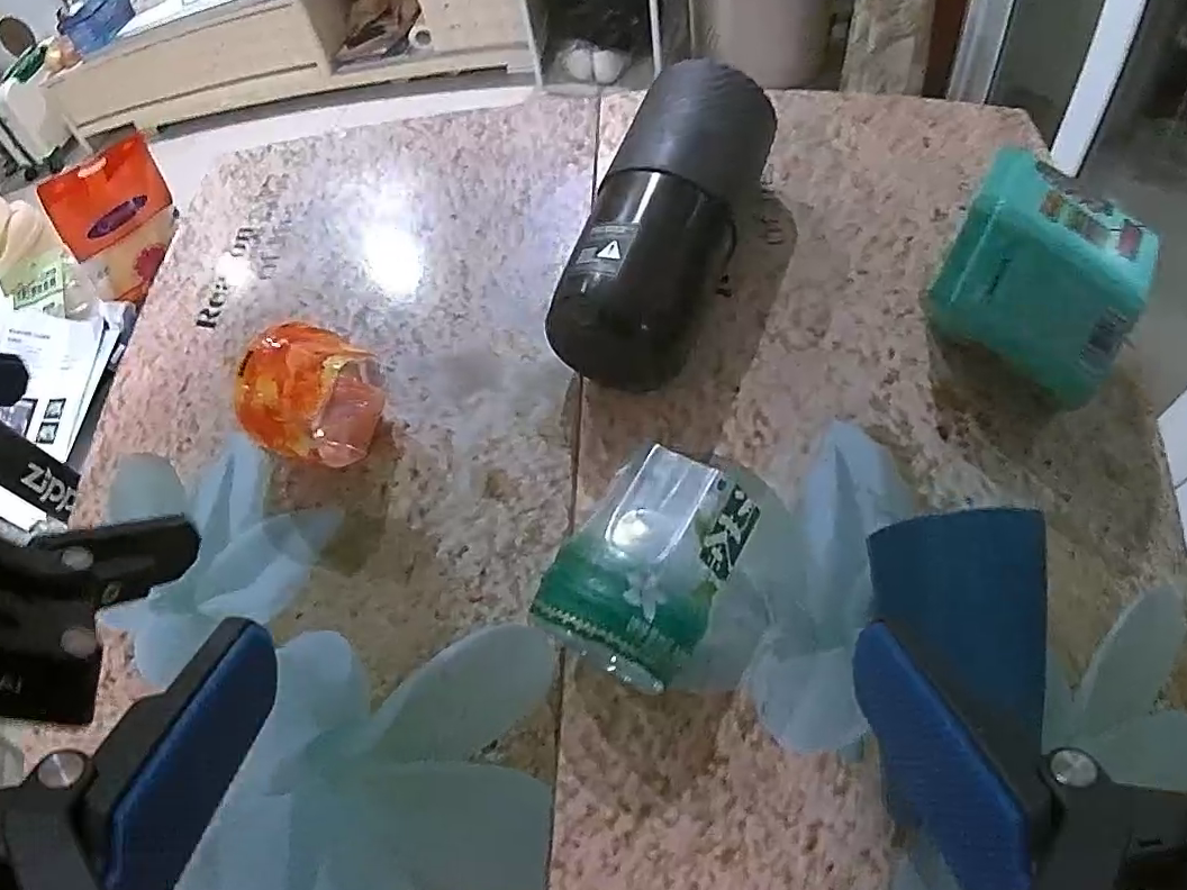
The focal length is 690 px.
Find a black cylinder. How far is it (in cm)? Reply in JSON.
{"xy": [659, 237], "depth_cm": 28.9}
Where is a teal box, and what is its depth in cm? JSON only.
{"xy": [1045, 273], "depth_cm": 23.4}
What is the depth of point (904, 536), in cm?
22.5
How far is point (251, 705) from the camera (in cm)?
9.8
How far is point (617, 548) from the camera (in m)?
0.24
